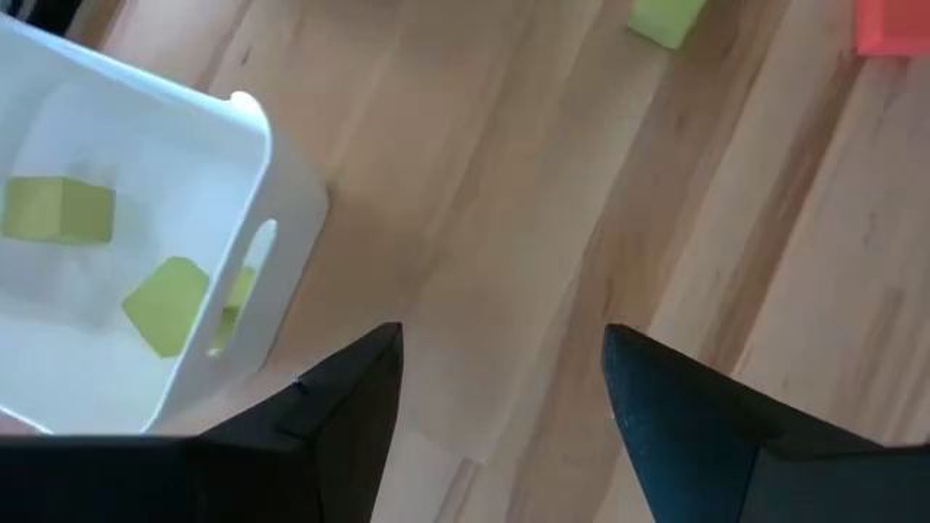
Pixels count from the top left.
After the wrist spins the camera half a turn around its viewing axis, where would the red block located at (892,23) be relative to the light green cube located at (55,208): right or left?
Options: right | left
left
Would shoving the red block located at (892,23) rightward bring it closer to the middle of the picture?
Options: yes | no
no
